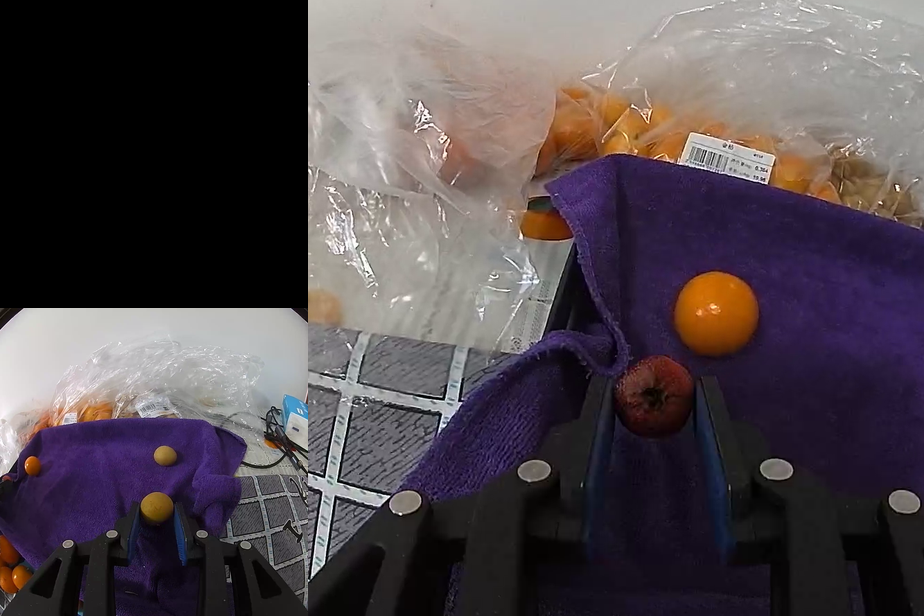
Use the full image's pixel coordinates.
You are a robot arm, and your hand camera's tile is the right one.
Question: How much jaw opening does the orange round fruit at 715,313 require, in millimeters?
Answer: about 34 millimeters

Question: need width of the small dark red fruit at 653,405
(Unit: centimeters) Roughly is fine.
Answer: about 2 centimeters

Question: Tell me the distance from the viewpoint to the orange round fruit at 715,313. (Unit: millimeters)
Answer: about 158 millimeters

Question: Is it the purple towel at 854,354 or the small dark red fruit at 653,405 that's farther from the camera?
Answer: the purple towel

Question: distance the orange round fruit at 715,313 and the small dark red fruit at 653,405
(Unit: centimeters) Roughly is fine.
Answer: about 6 centimeters

